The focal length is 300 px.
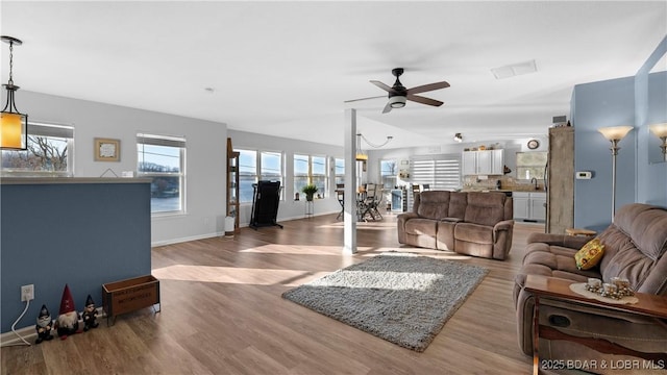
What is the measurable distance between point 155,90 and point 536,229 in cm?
802

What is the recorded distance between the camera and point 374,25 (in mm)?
2314

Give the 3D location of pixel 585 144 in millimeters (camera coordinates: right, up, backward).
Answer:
(3169, 545, -3807)

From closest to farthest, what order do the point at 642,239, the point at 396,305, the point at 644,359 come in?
the point at 644,359 < the point at 642,239 < the point at 396,305

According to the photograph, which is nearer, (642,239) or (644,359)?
(644,359)

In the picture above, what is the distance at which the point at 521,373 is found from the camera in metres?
1.89

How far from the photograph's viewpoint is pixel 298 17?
220cm

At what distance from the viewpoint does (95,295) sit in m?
2.70

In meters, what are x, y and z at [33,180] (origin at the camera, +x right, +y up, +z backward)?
(-2.32, 0.05, -2.34)

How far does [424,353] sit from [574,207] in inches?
127

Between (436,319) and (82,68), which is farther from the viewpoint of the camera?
(82,68)

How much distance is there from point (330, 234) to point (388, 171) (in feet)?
18.5

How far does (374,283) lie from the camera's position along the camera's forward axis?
11.3 ft

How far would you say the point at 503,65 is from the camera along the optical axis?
3111mm

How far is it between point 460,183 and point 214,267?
26.5 ft

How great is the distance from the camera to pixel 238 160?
6.62m

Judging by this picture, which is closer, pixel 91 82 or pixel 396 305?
pixel 396 305

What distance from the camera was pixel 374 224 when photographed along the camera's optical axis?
782 centimetres

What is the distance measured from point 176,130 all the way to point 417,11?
488cm

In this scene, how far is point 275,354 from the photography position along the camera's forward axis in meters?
2.09

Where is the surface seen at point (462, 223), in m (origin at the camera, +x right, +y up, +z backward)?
(2.12, -0.59, -4.97)

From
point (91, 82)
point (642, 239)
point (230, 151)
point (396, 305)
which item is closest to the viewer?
point (642, 239)

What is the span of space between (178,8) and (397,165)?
31.7 ft
